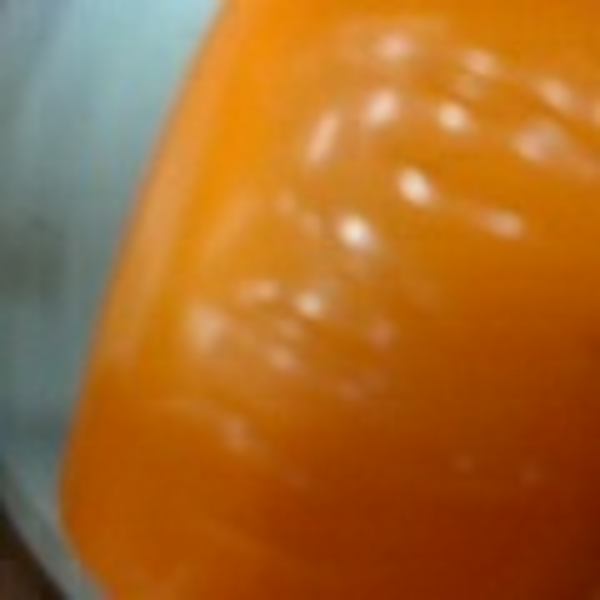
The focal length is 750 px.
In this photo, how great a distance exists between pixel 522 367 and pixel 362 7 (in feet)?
0.06

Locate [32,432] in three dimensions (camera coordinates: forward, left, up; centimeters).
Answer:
(7.5, 2.9, -1.1)

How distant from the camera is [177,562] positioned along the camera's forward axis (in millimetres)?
38

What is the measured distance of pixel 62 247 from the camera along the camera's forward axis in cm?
6.6

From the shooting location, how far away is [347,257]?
0.106 feet

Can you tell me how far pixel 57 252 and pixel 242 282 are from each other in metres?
0.04

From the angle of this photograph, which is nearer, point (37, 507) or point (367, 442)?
point (367, 442)

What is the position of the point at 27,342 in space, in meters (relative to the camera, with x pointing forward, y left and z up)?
(0.071, 0.027, -0.002)

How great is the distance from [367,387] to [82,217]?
0.133ft

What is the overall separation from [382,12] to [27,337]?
0.05 m

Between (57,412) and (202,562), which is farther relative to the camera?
(57,412)

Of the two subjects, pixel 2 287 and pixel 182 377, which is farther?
pixel 2 287

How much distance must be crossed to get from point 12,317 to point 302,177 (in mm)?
46

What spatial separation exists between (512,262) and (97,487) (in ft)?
0.08

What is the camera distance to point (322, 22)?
0.03 metres

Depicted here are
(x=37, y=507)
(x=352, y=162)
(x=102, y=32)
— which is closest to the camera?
(x=352, y=162)

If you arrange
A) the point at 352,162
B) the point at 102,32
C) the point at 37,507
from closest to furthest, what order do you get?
the point at 352,162, the point at 102,32, the point at 37,507

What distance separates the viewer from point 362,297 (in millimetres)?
33

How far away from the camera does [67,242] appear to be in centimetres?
6.6

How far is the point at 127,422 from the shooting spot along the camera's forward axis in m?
0.04

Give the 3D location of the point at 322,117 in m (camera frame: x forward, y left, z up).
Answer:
(0.032, 0.000, 0.009)

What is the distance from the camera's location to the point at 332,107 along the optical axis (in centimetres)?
3.2

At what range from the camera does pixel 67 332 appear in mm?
70
